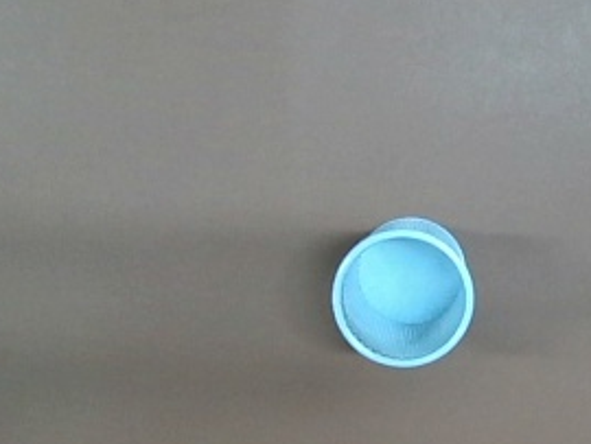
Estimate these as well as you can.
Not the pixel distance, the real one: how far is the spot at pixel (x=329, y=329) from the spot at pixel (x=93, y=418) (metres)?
Approx. 0.200 meters
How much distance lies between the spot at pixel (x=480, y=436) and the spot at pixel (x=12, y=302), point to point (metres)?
Approx. 0.371 meters
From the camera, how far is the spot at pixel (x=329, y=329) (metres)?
Approx. 0.643 meters
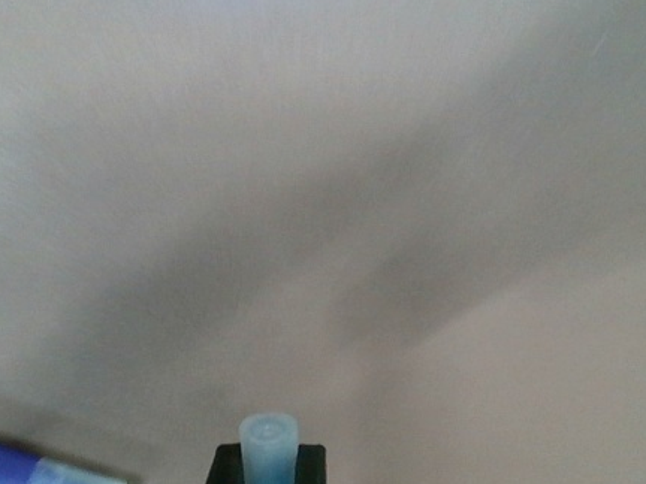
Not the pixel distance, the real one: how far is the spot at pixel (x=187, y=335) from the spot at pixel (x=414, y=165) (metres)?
Approx. 0.100 meters
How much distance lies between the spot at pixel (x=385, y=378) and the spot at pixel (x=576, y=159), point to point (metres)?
Approx. 0.103 meters
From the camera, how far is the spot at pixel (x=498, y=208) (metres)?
Approx. 0.197 meters
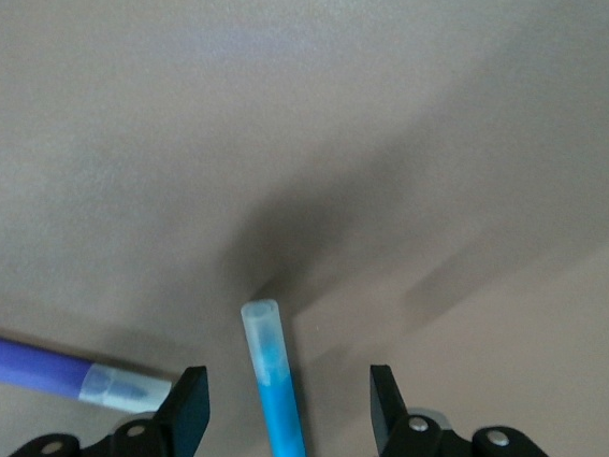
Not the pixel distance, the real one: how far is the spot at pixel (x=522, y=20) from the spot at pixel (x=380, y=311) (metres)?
Approx. 0.122 meters
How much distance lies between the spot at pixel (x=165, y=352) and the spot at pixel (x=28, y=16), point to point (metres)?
Approx. 0.135 meters
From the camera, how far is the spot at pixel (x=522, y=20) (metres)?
Approx. 0.139 meters
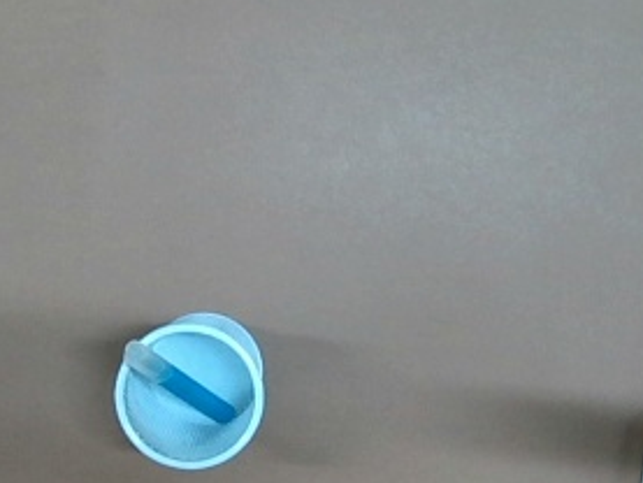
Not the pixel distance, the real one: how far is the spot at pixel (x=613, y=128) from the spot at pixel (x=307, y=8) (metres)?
Approx. 0.220 meters
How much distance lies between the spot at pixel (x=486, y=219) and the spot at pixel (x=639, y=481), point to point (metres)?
Approx. 0.219 meters
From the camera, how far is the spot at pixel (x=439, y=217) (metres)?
Approx. 0.631 meters
